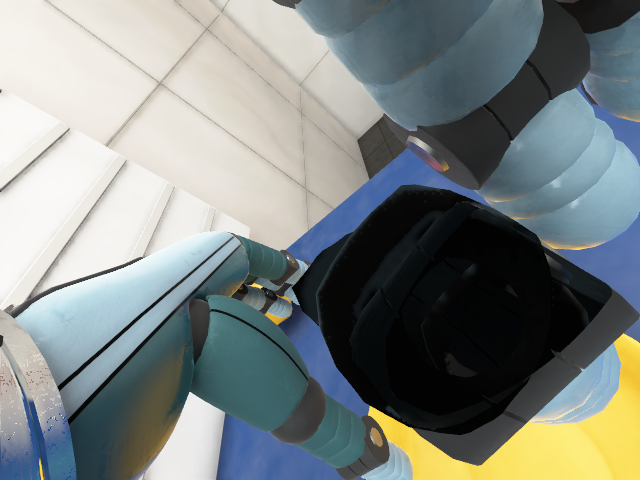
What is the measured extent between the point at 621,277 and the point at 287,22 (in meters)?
2.150

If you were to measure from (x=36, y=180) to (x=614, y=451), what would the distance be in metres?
0.710

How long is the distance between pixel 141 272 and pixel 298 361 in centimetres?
4.7

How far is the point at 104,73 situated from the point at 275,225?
59.4 centimetres

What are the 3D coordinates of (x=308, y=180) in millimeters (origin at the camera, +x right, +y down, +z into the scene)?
(-50, -258, 1333)

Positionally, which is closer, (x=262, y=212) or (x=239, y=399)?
(x=239, y=399)

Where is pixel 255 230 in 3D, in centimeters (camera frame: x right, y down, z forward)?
(-18.4, -2.7, 87.8)

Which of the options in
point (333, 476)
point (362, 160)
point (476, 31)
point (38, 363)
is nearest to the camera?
point (476, 31)

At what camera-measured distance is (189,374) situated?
6.8 cm

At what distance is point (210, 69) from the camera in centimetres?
126.0

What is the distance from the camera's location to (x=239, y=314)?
79 mm

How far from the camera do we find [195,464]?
418 mm

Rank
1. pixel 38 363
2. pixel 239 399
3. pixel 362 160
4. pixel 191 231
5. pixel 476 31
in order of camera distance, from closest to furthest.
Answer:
pixel 476 31 < pixel 38 363 < pixel 239 399 < pixel 191 231 < pixel 362 160

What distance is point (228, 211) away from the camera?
0.841 meters

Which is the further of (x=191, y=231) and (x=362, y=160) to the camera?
(x=362, y=160)

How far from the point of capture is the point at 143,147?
750mm

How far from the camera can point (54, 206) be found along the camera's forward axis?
1.562 feet

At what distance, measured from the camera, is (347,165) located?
1.863m

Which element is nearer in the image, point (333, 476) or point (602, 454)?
point (602, 454)

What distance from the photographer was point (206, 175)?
2.824 ft

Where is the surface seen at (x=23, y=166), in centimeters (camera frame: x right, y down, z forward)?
(-45.5, -11.3, 47.2)

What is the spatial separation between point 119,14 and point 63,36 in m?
0.331

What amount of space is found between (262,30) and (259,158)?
1.227 m
